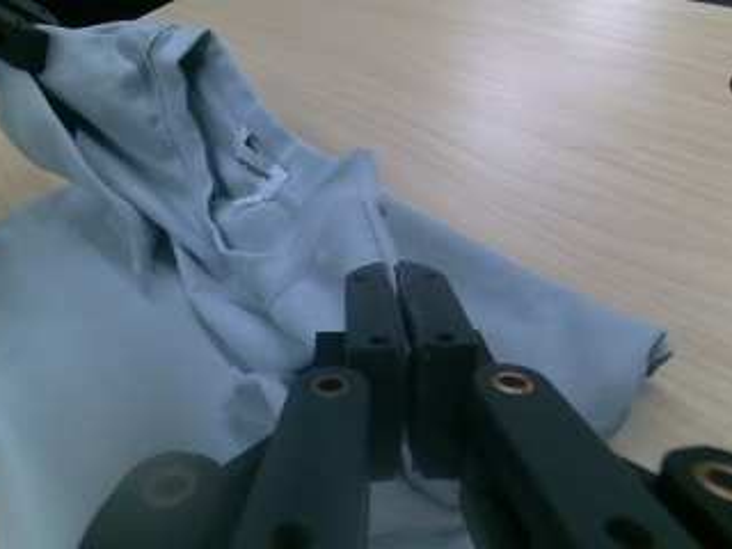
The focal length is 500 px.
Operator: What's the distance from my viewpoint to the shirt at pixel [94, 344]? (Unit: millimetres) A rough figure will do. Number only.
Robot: 244
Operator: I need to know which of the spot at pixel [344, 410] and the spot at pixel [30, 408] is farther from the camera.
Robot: spot at pixel [30, 408]
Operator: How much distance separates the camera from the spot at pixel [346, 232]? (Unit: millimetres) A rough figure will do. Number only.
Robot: 165
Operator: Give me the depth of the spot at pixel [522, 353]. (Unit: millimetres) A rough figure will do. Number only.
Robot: 195
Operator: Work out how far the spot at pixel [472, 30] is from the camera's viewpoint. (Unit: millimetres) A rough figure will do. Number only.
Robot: 393
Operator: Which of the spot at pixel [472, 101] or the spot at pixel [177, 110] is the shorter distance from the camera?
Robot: spot at pixel [177, 110]
